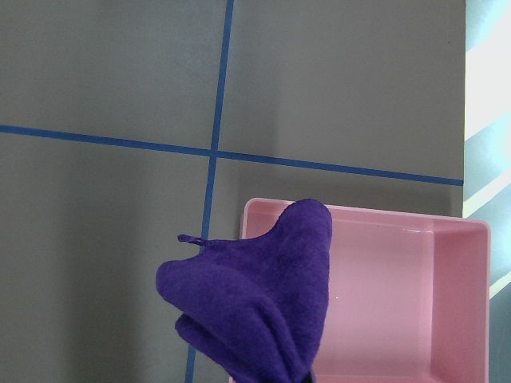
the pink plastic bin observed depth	55.5 cm
